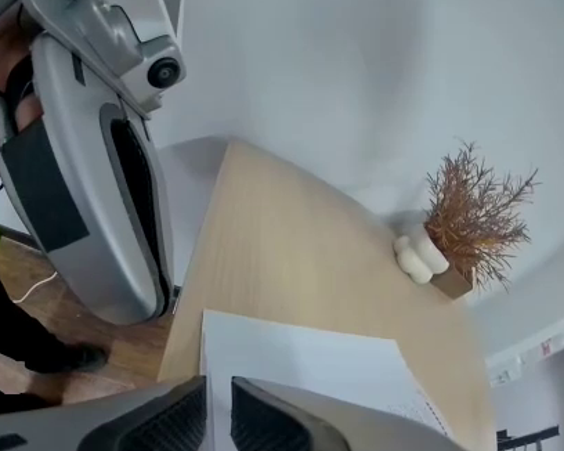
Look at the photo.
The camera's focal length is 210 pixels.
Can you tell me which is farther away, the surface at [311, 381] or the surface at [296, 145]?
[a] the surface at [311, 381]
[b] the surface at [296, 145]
b
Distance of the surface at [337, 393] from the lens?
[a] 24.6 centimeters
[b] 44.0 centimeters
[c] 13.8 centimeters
c
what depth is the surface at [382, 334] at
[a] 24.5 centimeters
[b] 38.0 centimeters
a
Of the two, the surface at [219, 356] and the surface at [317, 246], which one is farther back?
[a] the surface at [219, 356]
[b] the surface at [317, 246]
b
